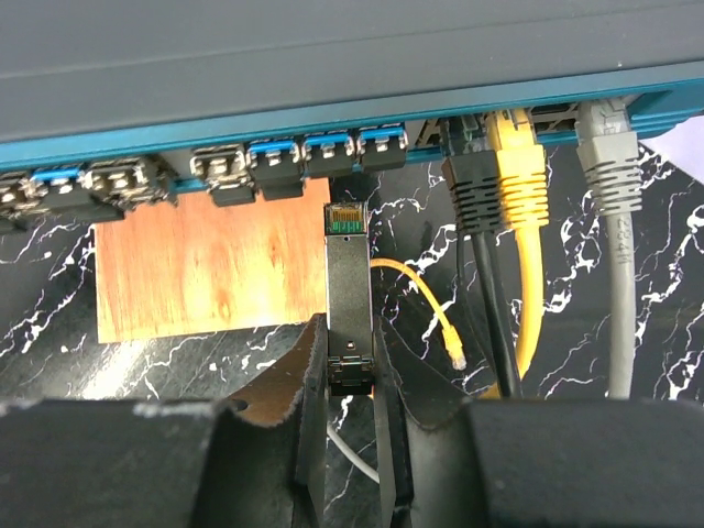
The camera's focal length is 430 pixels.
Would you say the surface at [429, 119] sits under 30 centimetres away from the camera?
Yes
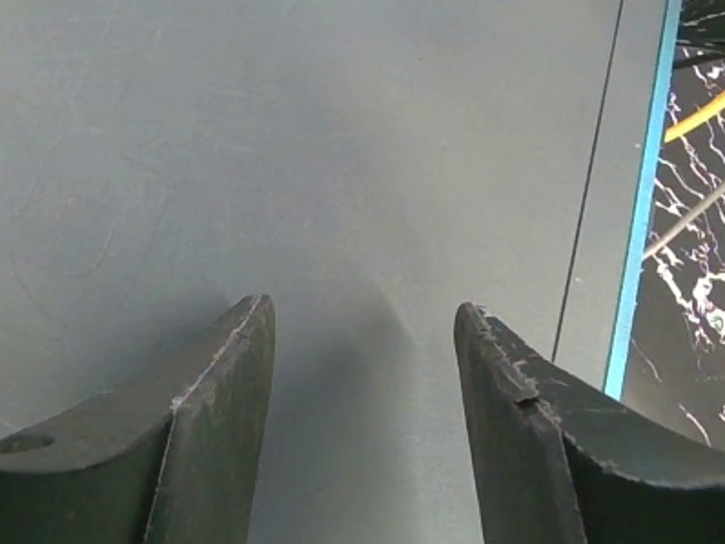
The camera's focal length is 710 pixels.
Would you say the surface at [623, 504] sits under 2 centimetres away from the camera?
No
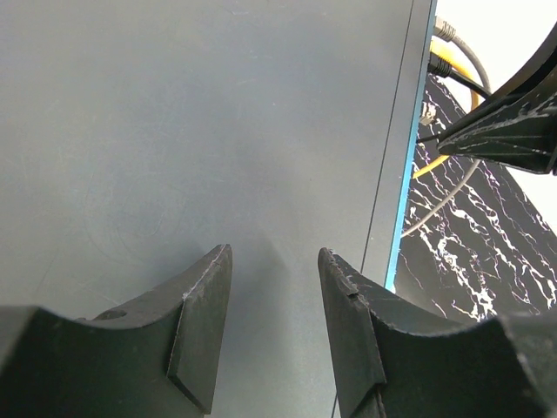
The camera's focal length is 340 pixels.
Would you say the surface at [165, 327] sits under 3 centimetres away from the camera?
No
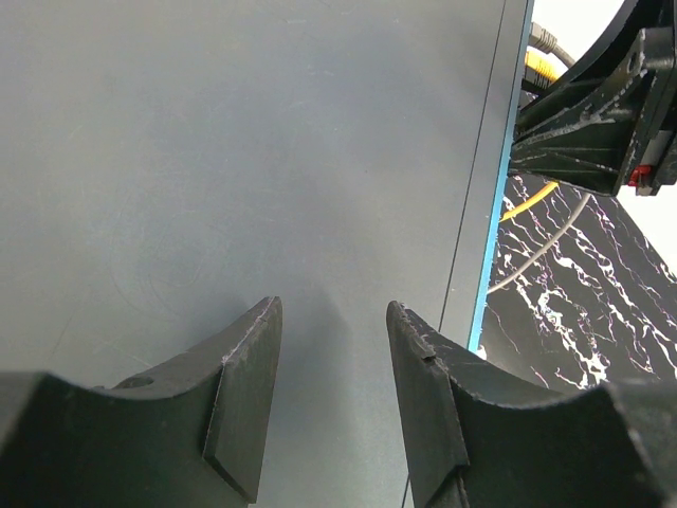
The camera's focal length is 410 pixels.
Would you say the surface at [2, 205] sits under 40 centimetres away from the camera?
Yes
